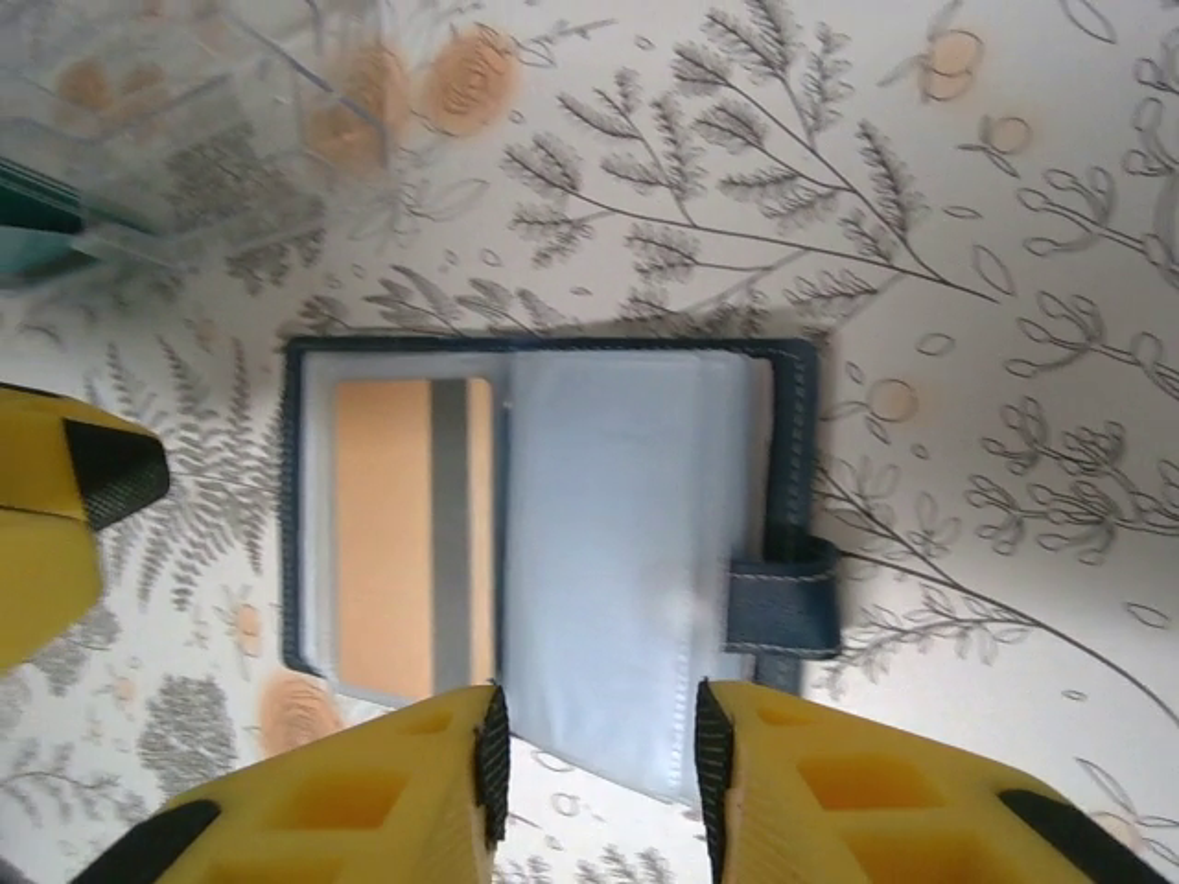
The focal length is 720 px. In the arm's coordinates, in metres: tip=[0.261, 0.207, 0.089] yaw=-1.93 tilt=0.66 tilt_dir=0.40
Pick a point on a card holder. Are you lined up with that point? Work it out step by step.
Card holder: at (636, 571)
Where the gripper would land if lowered straight down: (740, 619)
Offset right in the picture ≈ -0.024 m
Offset up in the picture ≈ 0.008 m
Picture right, in the arm's axes = (cos(yaw), sin(yaw)) = (cos(-1.93), sin(-1.93)) = (-0.352, -0.936)
Picture up, in the arm's axes = (-sin(yaw), cos(yaw)) = (0.936, -0.352)
Move = offset right × picture right + offset up × picture up = -0.024 × (-0.352, -0.936) + 0.008 × (0.936, -0.352) = (0.016, 0.020) m
Goal = tip + move = (0.261, 0.207) + (0.016, 0.020) = (0.277, 0.227) m
Distance to move = √(0.016² + 0.020²) = 0.026 m
Lined up (within 0.02 m)? 0.026 ≥ 0.02, so no
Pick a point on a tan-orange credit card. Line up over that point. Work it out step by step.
Tan-orange credit card: at (415, 441)
Where the gripper would land if lowered straight down: (740, 619)
Offset right in the picture ≈ -0.086 m
Offset up in the picture ≈ 0.038 m
Picture right, in the arm's axes = (cos(yaw), sin(yaw)) = (cos(-1.93), sin(-1.93)) = (-0.352, -0.936)
Picture up, in the arm's axes = (-sin(yaw), cos(yaw)) = (0.936, -0.352)
Move = offset right × picture right + offset up × picture up = -0.086 × (-0.352, -0.936) + 0.038 × (0.936, -0.352) = (0.066, 0.067) m
Goal = tip + move = (0.261, 0.207) + (0.066, 0.067) = (0.327, 0.274) m
Distance to move = √(0.066² + 0.067²) = 0.094 m
Lined up to begin with (within 0.02 m)? 0.094 ≥ 0.02, so no
